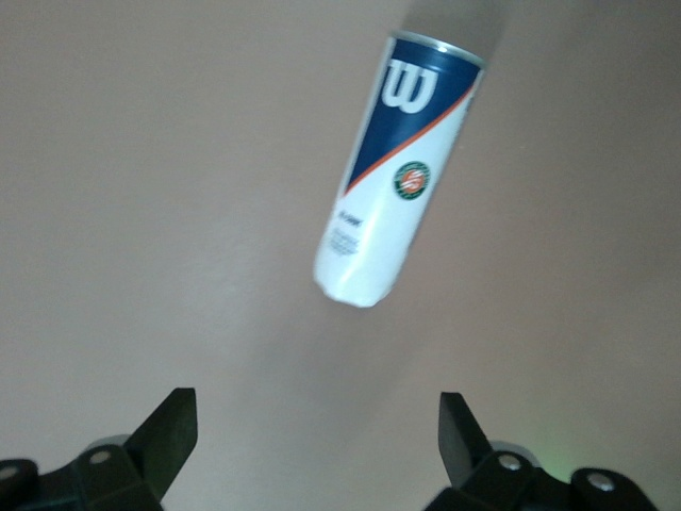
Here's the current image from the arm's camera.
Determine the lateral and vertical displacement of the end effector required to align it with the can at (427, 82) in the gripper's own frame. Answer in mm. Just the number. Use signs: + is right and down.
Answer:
[67, -172]
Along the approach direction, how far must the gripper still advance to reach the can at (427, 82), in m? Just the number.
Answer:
0.130
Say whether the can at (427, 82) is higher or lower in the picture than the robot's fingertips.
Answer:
higher
